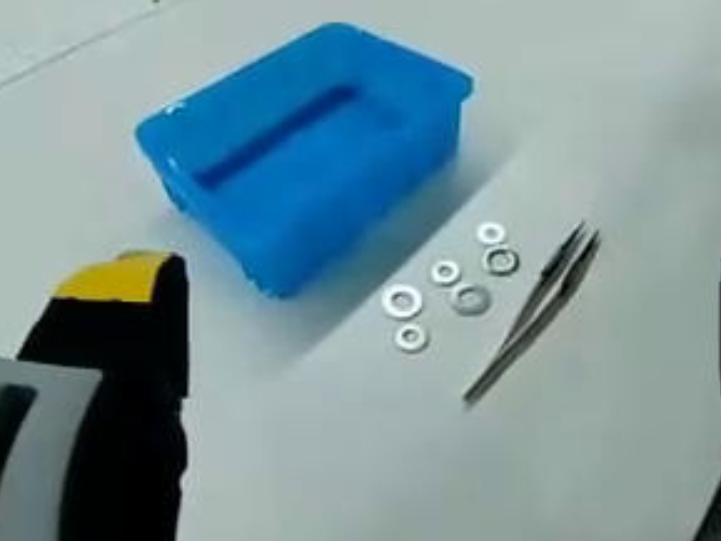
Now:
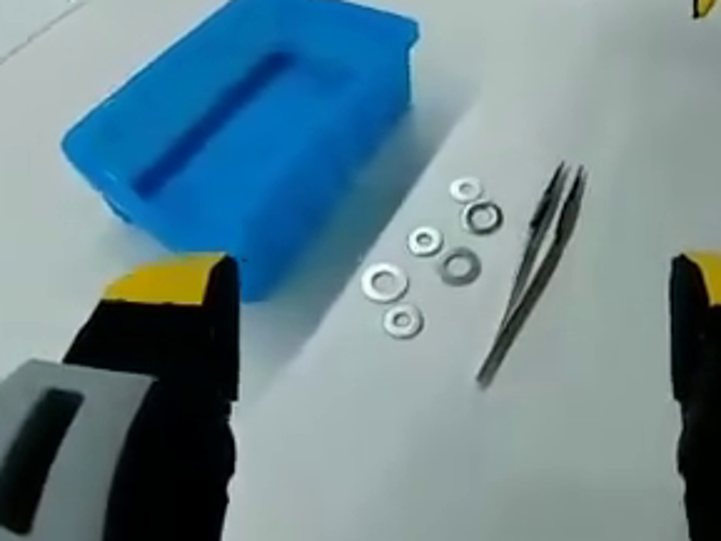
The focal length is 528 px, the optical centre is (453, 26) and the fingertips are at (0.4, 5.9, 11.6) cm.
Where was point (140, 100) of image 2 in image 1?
[215, 106]
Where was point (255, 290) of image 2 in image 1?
[288, 289]
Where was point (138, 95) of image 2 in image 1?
[213, 101]
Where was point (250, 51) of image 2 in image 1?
[319, 80]
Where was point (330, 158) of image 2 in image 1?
[375, 187]
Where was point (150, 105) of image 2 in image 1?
[223, 112]
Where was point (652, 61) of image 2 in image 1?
[689, 143]
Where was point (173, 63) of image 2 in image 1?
[249, 79]
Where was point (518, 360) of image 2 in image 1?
[508, 388]
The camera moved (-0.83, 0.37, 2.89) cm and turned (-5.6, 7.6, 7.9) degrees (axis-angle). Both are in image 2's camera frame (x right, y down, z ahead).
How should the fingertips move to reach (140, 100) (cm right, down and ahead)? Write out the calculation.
In image 1: (215, 106)
Lens distortion: too large to triangulate
Depth by eye ≈ 24.5 cm
Right of the camera ≈ -16.7 cm
Down from the camera ≈ 4.0 cm
Offset = (right, down, depth) - fingertips = (-16.7, 4.0, 24.5) - (0.4, 5.9, 11.6) = (-17.1, -1.9, 12.9) cm
If I closed now, would that point be between the fingertips? no
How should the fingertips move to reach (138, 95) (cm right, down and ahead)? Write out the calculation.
In image 1: (213, 101)
Lens distortion: too large to triangulate
Depth by eye ≈ 24.4 cm
Right of the camera ≈ -16.8 cm
Down from the camera ≈ 3.7 cm
Offset = (right, down, depth) - fingertips = (-16.8, 3.7, 24.4) - (0.4, 5.9, 11.6) = (-17.2, -2.2, 12.8) cm
If I closed now, would that point be between the fingertips? no
